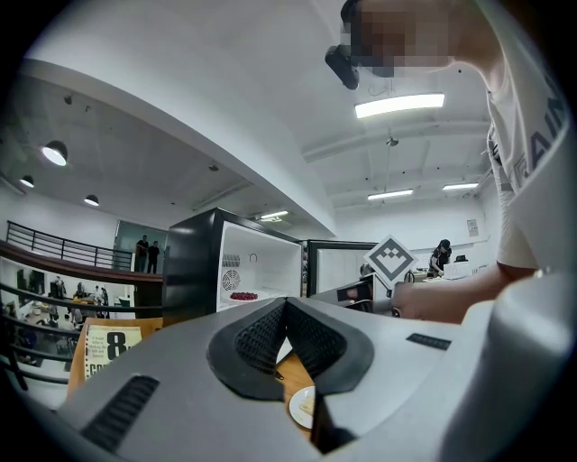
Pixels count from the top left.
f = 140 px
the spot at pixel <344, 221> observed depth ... 187.4 inches
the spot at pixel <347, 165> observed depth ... 121.4 inches
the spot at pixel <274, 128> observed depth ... 78.3 inches
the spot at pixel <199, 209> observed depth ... 183.5 inches
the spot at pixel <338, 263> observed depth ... 21.4 inches
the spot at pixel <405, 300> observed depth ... 5.9 inches
